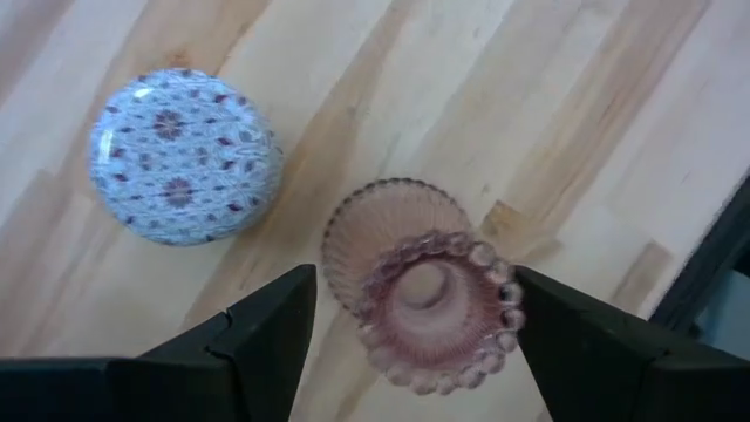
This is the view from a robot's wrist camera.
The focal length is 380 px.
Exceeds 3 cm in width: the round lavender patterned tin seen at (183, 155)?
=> Yes
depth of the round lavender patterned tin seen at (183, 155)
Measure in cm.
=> Its depth is about 12.7 cm.
